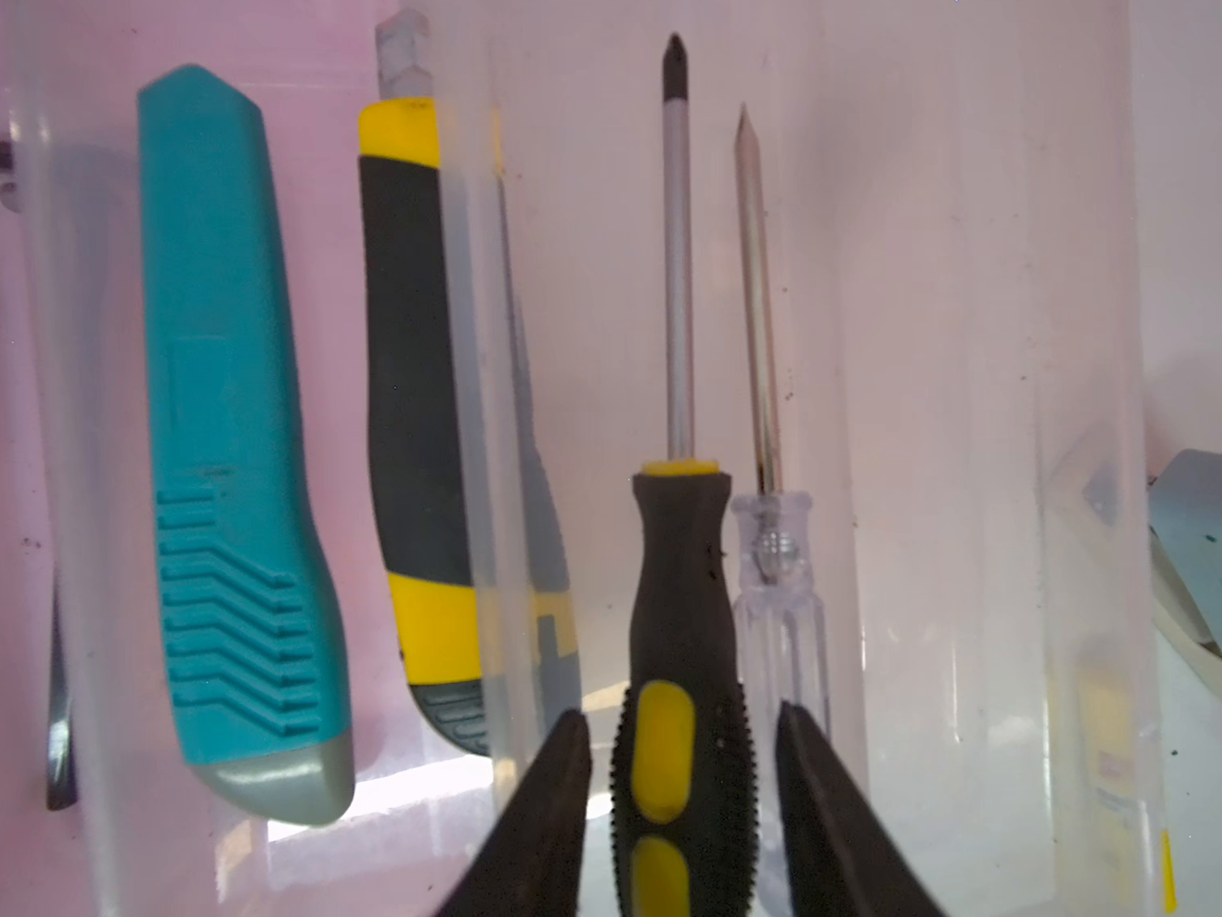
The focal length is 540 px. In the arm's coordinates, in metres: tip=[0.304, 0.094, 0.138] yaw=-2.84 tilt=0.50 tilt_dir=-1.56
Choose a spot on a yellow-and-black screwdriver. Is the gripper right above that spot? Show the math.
Yellow-and-black screwdriver: at (685, 807)
Spot straight below the gripper: (667, 739)
Offset right in the image ≈ 0.002 m
Offset up in the image ≈ -0.006 m
Image right, in the arm's axes = (cos(yaw), sin(yaw)) = (cos(-2.84), sin(-2.84)) = (-0.955, -0.297)
Image up, in the arm's axes = (-sin(yaw), cos(yaw)) = (0.297, -0.955)
Move = offset right × image right + offset up × image up = 0.002 × (-0.955, -0.297) + (-0.006) × (0.297, -0.955) = (-0.004, 0.005) m
New position = tip + move = (0.304, 0.094) + (-0.004, 0.005) = (0.300, 0.099) m
Distance to move = √((-0.004)² + 0.005²) = 0.006 m
Lined up (within 0.02 m)? 0.006 < 0.02, so yes
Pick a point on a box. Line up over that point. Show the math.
Box: at (928, 74)
Spot straight below the gripper: (667, 739)
Offset right in the image ≈ 0.138 m
Offset up in the image ≈ 0.200 m
Image right, in the arm's axes = (cos(yaw), sin(yaw)) = (cos(-2.84), sin(-2.84)) = (-0.955, -0.297)
Image up, in the arm's axes = (-sin(yaw), cos(yaw)) = (0.297, -0.955)
Move = offset right × image right + offset up × image up = 0.138 × (-0.955, -0.297) + 0.200 × (0.297, -0.955) = (-0.072, -0.232) m
New position = tip + move = (0.304, 0.094) + (-0.072, -0.232) = (0.232, -0.138) m
Distance to move = √((-0.072)² + (-0.232)²) = 0.243 m
Lined up already (within 0.02 m)? 0.243 ≥ 0.02, so no
